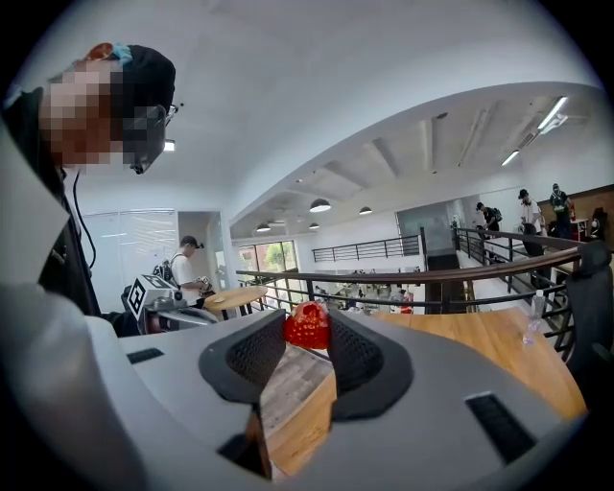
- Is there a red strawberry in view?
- yep
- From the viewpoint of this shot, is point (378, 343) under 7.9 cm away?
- yep
